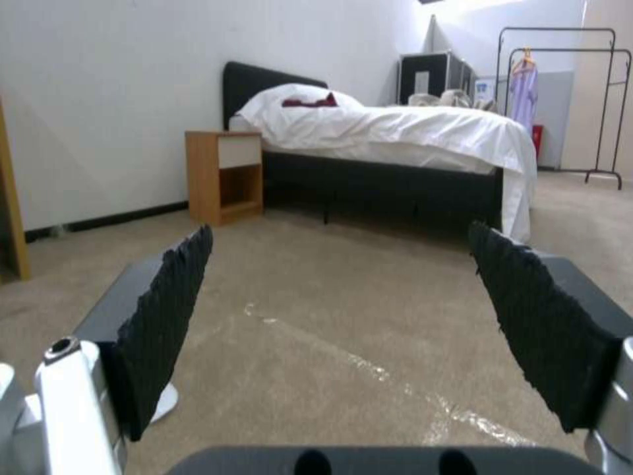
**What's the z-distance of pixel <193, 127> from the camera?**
2.37 m

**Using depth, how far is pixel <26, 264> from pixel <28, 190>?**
0.55 m

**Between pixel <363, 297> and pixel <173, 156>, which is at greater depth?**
Pixel <173, 156>

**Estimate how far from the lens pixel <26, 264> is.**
1.30 m

